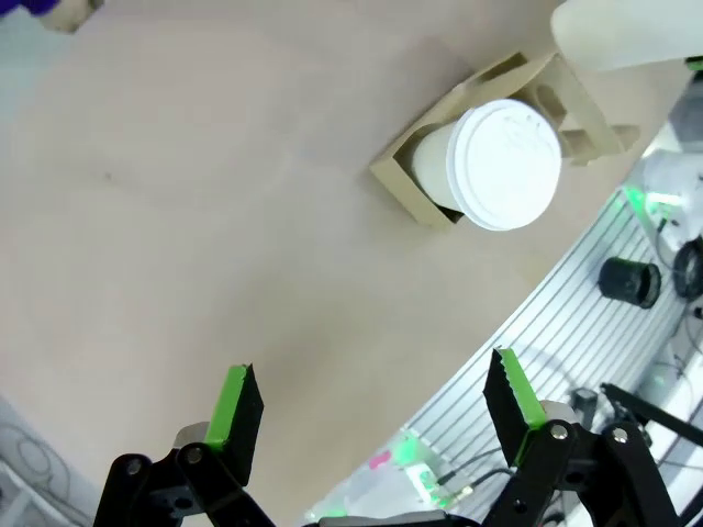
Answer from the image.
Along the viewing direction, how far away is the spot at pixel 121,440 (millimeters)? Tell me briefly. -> 395 mm.
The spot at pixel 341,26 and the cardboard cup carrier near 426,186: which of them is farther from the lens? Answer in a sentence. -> The spot at pixel 341,26 is more distant.
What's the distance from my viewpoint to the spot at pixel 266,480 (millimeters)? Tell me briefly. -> Close to 433 mm.
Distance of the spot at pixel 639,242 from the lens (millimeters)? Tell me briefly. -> Roughly 656 mm from the viewpoint.
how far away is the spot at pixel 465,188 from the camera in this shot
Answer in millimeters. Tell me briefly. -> 246 mm from the camera.
